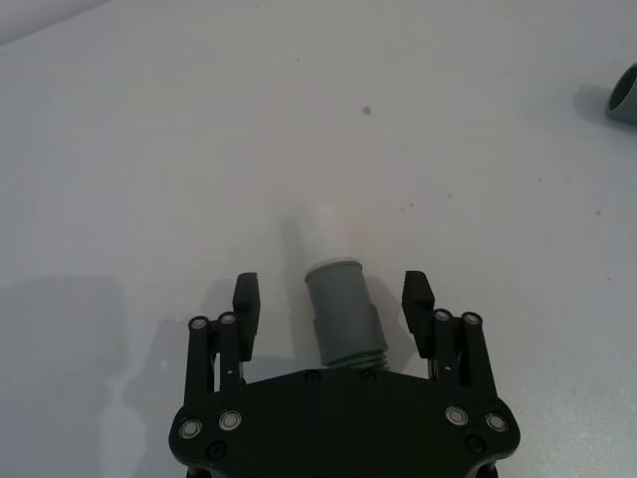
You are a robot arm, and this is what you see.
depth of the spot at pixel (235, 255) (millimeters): 197
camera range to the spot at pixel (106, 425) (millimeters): 164
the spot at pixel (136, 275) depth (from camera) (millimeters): 190
